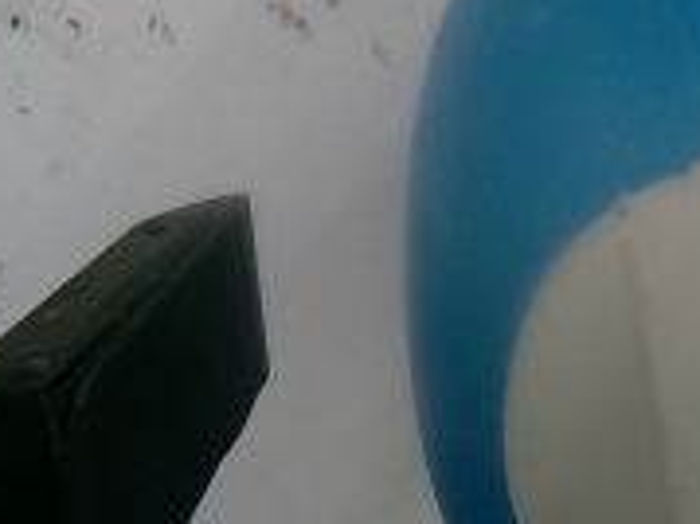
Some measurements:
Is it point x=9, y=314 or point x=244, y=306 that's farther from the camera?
Point x=9, y=314.
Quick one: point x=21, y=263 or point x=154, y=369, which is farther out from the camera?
Point x=21, y=263.
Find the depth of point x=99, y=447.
73 mm.
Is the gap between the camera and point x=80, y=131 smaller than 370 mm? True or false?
True.
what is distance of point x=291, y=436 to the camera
253 mm.
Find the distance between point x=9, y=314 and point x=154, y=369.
200 mm.
